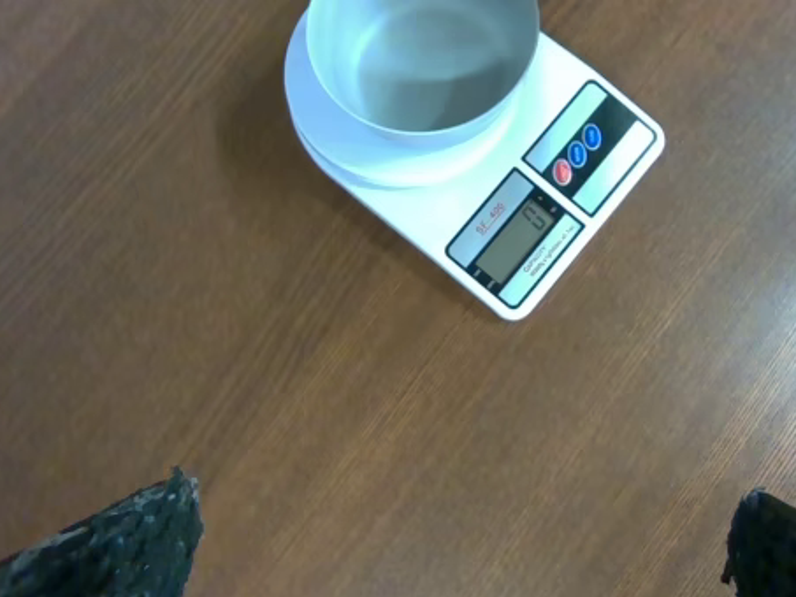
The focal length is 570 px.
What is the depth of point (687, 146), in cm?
36.4
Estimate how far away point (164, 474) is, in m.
0.346
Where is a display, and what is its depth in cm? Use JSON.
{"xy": [501, 257], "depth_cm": 33.9}
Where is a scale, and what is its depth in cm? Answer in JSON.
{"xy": [501, 201], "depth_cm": 34.1}
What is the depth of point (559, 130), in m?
0.346
